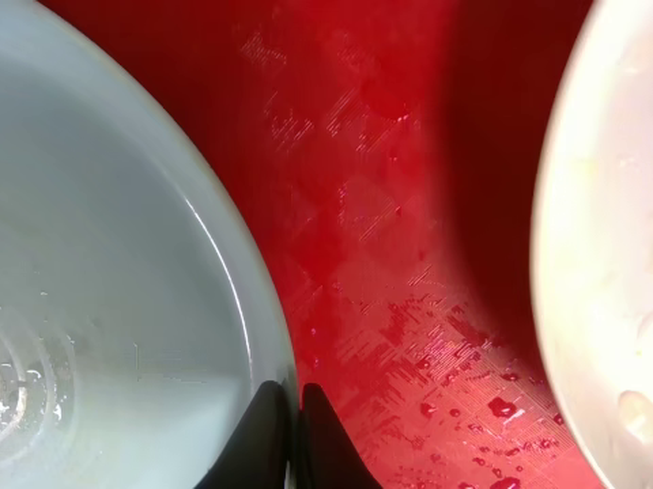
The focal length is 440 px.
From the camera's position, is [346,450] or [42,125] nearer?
[346,450]

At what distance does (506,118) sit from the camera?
9.4 centimetres

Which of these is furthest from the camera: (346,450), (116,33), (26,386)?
(26,386)

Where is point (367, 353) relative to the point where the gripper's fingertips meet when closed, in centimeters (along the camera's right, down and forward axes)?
(1.8, -0.8, 1.2)

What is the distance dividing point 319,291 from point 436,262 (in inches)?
1.07

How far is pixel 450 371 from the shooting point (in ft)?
0.36

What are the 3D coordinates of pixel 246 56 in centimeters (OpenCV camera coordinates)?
(-1.6, -3.8, 8.8)

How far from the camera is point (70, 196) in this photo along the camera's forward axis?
0.10 meters

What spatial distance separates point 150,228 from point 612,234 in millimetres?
101

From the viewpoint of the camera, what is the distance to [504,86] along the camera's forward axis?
9.2 centimetres

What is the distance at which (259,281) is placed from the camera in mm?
105

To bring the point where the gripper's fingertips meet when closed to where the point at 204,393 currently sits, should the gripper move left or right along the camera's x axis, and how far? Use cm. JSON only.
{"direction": "left", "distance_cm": 2.3}

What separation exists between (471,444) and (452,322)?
0.114ft

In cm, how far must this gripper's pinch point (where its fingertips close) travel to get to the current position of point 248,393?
2.1

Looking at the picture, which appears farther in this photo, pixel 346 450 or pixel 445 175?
pixel 445 175

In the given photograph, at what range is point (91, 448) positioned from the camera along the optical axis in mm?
116

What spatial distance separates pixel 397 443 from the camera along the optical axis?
11.4 cm

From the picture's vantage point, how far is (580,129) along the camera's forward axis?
86 millimetres

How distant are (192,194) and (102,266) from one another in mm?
30

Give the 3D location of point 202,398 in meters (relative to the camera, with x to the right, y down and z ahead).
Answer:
(-0.032, 0.040, 0.112)

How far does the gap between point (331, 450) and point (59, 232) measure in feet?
0.27

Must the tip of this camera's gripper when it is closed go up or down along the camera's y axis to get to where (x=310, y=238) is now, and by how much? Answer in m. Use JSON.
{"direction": "up", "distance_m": 0.036}

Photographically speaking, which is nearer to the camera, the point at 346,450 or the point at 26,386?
the point at 346,450

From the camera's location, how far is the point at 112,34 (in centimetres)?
8.6

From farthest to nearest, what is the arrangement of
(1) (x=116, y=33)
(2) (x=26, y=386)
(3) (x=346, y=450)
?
(2) (x=26, y=386) → (1) (x=116, y=33) → (3) (x=346, y=450)

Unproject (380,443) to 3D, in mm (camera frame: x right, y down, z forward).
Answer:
(13, 51, 114)

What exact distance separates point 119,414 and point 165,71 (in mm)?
88
